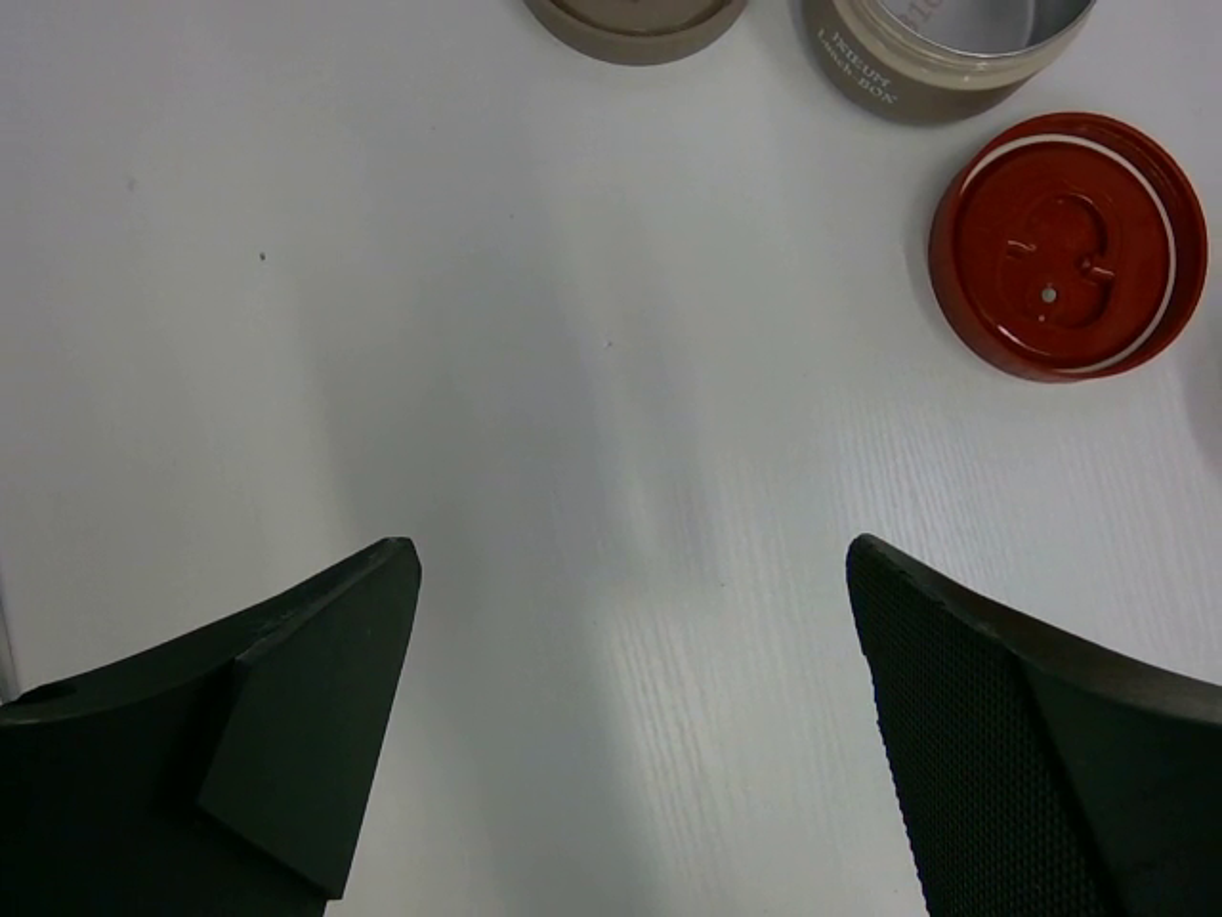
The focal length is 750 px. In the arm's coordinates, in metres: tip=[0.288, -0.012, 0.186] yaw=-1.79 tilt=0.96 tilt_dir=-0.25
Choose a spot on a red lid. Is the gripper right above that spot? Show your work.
Red lid: pixel (1066, 243)
Where the gripper would land: (611, 541)
Gap right in the image ≈ 0.202 m
Gap up in the image ≈ 0.131 m
Image right, in the arm's axes = (cos(yaw), sin(yaw)) = (cos(-1.79), sin(-1.79)) = (-0.217, -0.976)
Image up, in the arm's axes = (-sin(yaw), cos(yaw)) = (0.976, -0.217)
Move = gap right × image right + gap up × image up = 0.202 × (-0.217, -0.976) + 0.131 × (0.976, -0.217) = (0.084, -0.226) m
New position = tip + move = (0.288, -0.012) + (0.084, -0.226) = (0.372, -0.238) m
Distance to move = √(0.084² + (-0.226)²) = 0.241 m
Lined up (within 0.02 m)? 0.241 ≥ 0.02, so no
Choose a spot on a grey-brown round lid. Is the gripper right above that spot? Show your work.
Grey-brown round lid: pixel (608, 29)
Where the gripper would land: (611, 541)
Gap right in the image ≈ -0.002 m
Gap up in the image ≈ 0.220 m
Image right, in the arm's axes = (cos(yaw), sin(yaw)) = (cos(-1.79), sin(-1.79)) = (-0.217, -0.976)
Image up, in the arm's axes = (-sin(yaw), cos(yaw)) = (0.976, -0.217)
Move = gap right × image right + gap up × image up = -0.002 × (-0.217, -0.976) + 0.220 × (0.976, -0.217) = (0.215, -0.046) m
New position = tip + move = (0.288, -0.012) + (0.215, -0.046) = (0.503, -0.058) m
Distance to move = √(0.215² + (-0.046)²) = 0.220 m
Lined up (within 0.02 m)? 0.220 ≥ 0.02, so no
